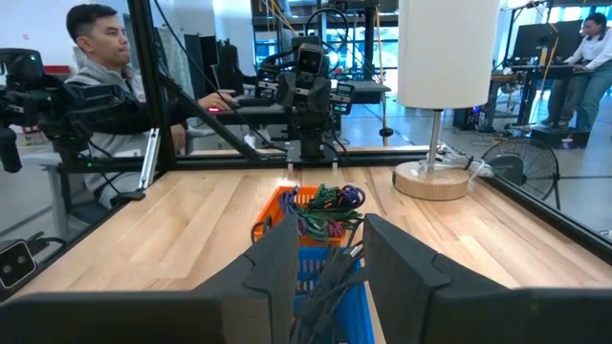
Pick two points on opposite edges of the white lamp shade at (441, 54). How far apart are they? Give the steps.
Real span: about 14.5 cm
Edge pixels: (399, 54), (492, 54)
Span in the image = 492 - 399 = 93 px
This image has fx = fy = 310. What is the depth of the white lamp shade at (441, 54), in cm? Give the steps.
Distance from the camera = focal length * real span / span in the image = 310 * 14.5 / 93 = 48.3 cm
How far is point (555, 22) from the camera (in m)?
3.858
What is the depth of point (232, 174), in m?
0.736
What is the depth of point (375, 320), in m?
0.312
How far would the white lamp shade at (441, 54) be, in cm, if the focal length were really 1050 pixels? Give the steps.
Distance from the camera = focal length * real span / span in the image = 1050 * 14.5 / 93 = 163.7 cm
